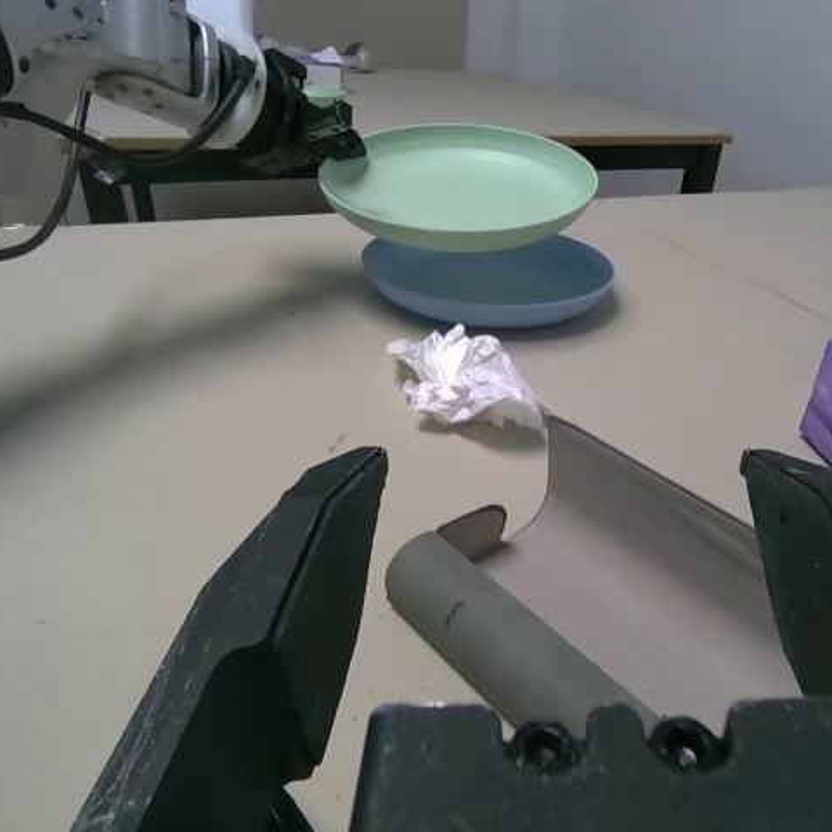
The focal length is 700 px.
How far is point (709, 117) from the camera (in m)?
1.95
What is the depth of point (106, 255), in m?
0.54
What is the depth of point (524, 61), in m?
2.58
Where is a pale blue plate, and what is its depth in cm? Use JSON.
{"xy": [489, 279], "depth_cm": 55.5}
